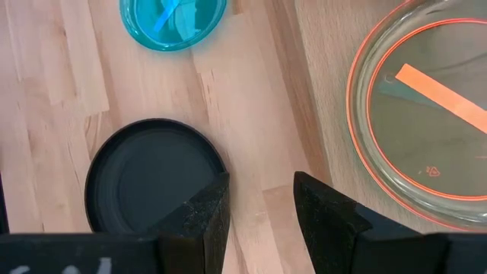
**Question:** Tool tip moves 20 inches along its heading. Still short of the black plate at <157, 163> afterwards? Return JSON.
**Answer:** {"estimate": false}

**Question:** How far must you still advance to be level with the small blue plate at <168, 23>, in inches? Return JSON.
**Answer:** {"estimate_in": 11.4}

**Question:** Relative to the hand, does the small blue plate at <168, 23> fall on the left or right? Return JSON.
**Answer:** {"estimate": "left"}

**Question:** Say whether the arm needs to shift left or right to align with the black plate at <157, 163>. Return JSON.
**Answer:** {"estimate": "left"}

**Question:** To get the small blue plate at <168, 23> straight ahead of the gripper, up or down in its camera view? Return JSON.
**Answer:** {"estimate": "up"}

